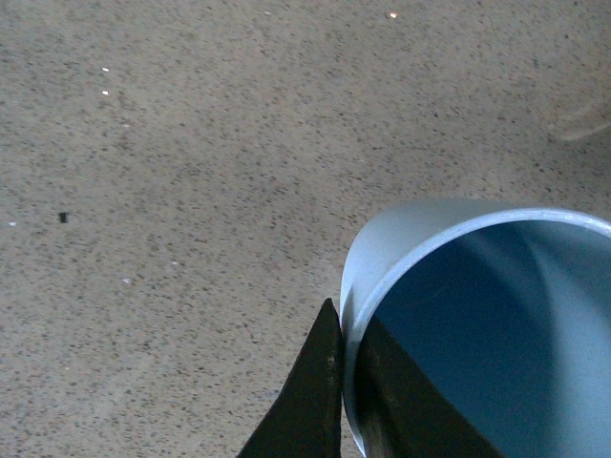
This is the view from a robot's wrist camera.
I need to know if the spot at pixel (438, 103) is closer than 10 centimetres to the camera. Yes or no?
No.
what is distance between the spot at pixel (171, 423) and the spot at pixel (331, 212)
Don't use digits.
Seventeen centimetres.
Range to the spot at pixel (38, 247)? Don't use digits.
Twenty-five centimetres.
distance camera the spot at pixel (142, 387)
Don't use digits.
Twenty-five centimetres.
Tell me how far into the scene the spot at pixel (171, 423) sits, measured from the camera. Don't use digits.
Twenty-four centimetres.
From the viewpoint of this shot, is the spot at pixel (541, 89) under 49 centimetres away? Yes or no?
Yes.
